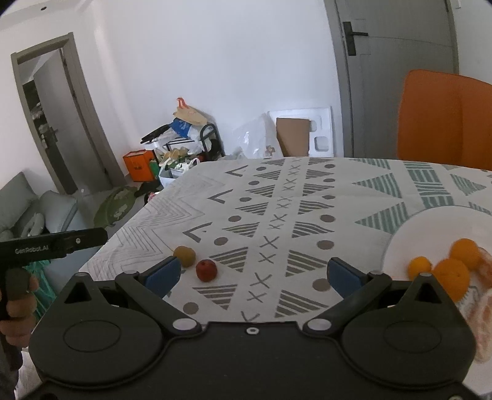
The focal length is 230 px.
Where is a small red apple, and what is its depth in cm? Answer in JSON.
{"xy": [205, 268], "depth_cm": 24.1}
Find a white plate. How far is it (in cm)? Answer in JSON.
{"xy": [429, 234], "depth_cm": 18.7}
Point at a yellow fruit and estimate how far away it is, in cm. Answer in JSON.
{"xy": [419, 266], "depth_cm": 16.7}
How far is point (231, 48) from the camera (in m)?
1.397
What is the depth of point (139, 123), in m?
2.123
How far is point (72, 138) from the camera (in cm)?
211.9
